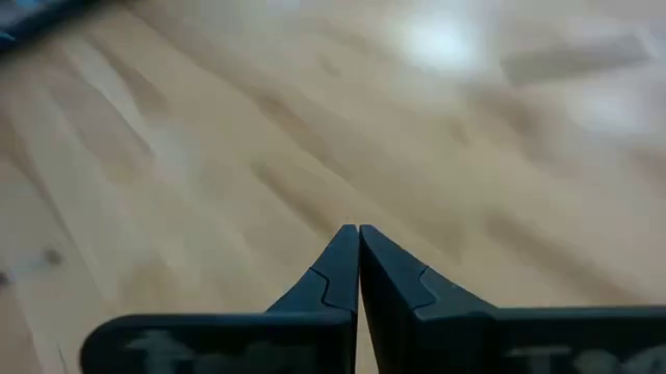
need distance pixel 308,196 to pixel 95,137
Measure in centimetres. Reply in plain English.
The segment joining pixel 308,196 and pixel 95,137 has a length of 23.5 centimeters.
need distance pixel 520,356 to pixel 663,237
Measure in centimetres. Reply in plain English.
The segment joining pixel 520,356 and pixel 663,237 has a length of 22.7 centimeters.
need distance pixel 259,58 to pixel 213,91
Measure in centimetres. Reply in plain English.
The segment joining pixel 259,58 and pixel 213,91 has a length of 6.1 centimeters.
